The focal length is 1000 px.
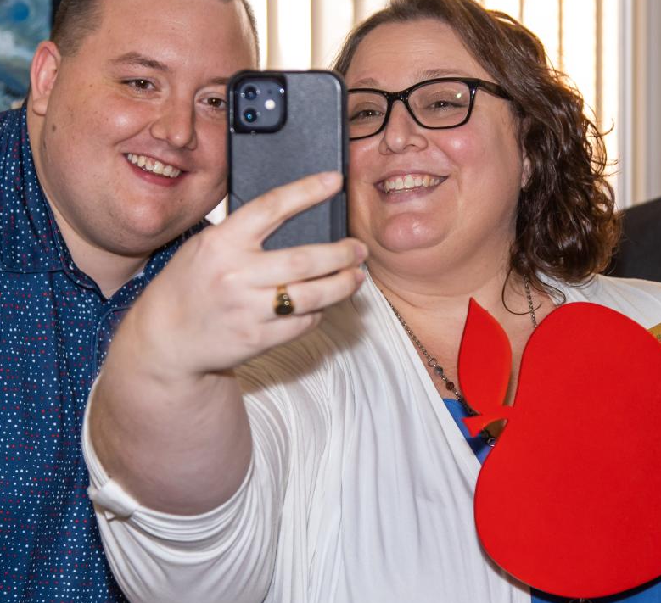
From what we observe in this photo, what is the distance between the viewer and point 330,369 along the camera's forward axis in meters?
1.29

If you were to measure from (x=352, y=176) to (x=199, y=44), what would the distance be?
297mm

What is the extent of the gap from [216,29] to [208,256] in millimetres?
776

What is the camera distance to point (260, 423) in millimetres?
1069

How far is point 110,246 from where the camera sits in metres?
1.48

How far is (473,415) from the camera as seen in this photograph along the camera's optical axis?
1.43m

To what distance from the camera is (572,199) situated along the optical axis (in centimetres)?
169

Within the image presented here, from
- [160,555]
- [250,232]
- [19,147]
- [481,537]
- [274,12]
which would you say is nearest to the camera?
[250,232]

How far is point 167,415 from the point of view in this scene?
0.84 meters

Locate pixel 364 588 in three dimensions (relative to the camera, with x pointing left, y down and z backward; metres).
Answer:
(-0.04, 0.33, -1.17)

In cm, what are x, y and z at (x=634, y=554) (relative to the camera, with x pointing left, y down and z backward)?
(-37, 30, -122)

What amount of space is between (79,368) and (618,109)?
7.66 feet

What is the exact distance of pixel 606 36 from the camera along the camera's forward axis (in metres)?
3.22

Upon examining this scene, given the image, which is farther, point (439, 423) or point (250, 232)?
point (439, 423)

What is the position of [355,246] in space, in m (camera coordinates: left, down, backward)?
(-0.02, -0.05, -0.83)

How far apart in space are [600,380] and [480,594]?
0.31 m

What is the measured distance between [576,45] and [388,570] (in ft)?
7.92

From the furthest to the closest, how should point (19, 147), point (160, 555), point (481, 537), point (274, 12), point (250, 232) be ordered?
point (274, 12), point (19, 147), point (481, 537), point (160, 555), point (250, 232)

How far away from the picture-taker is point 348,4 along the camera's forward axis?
9.66 ft

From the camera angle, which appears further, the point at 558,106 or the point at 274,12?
the point at 274,12

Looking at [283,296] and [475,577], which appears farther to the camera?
[475,577]

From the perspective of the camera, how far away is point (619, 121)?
10.7ft

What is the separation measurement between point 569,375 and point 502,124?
1.51ft
